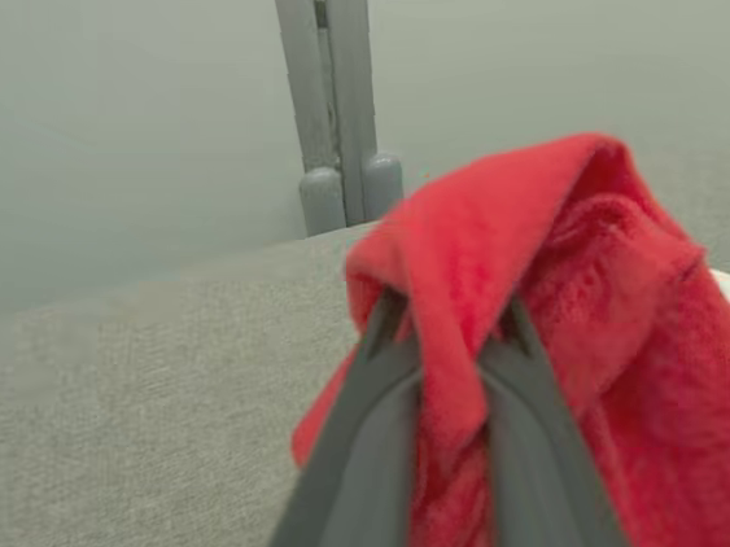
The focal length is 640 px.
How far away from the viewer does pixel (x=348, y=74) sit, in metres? 0.580 metres
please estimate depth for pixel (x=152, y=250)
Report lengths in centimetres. 63.1 centimetres
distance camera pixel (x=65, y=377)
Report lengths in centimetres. 30.1 centimetres
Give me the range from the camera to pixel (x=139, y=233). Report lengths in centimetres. 61.7 centimetres
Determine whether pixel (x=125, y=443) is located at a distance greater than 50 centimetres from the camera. no
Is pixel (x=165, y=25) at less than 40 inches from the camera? yes
